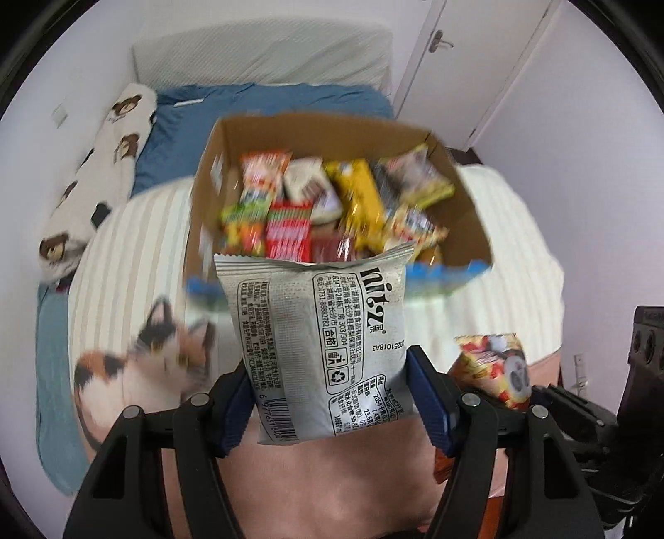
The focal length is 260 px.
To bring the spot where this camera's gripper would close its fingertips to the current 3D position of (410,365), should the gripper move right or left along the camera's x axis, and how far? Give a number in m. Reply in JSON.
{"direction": "right", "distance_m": 0.033}

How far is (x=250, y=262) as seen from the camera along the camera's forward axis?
9.5 cm

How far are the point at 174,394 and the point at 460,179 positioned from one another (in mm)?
456

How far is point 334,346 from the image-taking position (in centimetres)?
9.3

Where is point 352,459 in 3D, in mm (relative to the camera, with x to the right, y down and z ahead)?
(25, 218, 256)

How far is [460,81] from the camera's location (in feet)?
4.000

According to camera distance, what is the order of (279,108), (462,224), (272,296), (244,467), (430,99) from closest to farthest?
(272,296)
(244,467)
(462,224)
(279,108)
(430,99)

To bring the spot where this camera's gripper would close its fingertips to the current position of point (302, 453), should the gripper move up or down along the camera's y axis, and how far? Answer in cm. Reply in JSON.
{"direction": "down", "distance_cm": 16.9}

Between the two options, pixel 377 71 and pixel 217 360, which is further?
pixel 377 71

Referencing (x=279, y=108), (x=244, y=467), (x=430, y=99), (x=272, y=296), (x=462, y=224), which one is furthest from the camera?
(x=430, y=99)

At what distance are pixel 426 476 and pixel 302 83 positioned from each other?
1.661 m

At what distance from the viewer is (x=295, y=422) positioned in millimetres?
96

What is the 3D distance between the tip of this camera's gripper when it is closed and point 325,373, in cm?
3.7

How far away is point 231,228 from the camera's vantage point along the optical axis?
29.5 cm

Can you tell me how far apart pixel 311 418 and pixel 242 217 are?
26.6 cm

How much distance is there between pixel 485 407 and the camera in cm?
6.6

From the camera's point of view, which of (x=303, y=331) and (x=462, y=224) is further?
(x=462, y=224)

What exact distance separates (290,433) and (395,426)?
233mm

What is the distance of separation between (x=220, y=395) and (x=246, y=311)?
0.033 meters

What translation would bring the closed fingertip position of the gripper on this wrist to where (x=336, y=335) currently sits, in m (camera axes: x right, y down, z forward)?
(0.002, -0.015, -0.038)

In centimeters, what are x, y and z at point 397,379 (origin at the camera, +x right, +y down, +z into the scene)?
(2.8, 4.3, 10.2)

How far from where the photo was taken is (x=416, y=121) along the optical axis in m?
1.624

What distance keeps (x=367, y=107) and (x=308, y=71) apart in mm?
421

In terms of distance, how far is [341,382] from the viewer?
95mm

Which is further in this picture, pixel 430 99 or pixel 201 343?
pixel 430 99

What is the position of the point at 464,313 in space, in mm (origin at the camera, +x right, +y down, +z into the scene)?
(191, 48, 332)

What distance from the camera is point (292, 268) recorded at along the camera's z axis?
9.6 centimetres
